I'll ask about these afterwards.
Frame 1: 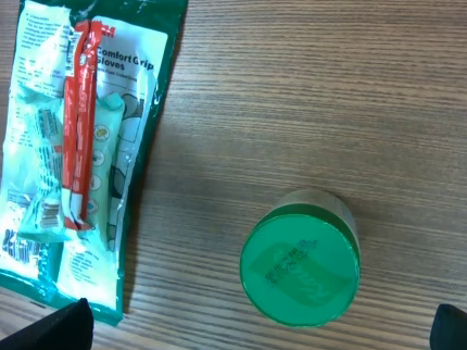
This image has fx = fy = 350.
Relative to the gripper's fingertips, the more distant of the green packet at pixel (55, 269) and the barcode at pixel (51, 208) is the green packet.
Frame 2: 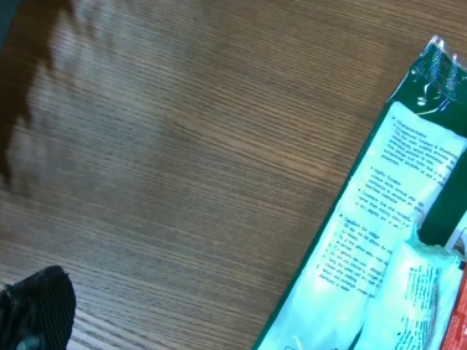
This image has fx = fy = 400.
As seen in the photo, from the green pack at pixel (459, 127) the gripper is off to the left.
